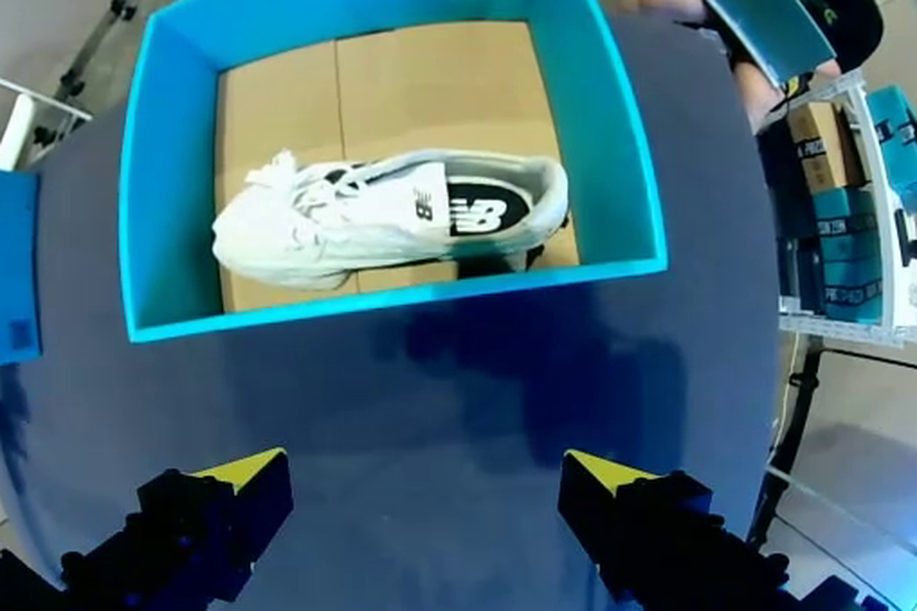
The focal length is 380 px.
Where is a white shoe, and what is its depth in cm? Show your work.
Pixel: (384, 218)
Edge pixels: (390, 157), (390, 267)
Apparent span = 267 - 157 = 110 px
Real span ≈ 7.6 cm
Depth = focal length · real span / apparent span = 380 · 7.6 / 110 = 26.3 cm
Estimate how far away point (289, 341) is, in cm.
35.3
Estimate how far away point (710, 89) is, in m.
0.320
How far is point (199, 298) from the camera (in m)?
0.305
